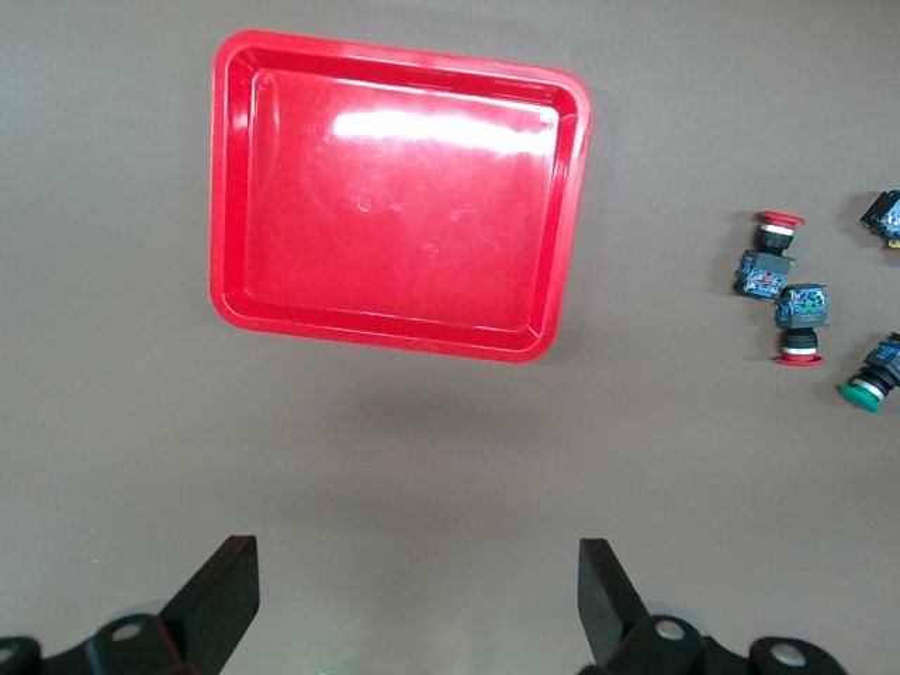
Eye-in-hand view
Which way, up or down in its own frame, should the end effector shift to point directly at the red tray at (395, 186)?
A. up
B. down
A.

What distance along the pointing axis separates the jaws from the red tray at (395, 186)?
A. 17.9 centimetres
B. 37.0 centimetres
B.

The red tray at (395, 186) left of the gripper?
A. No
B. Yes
B.

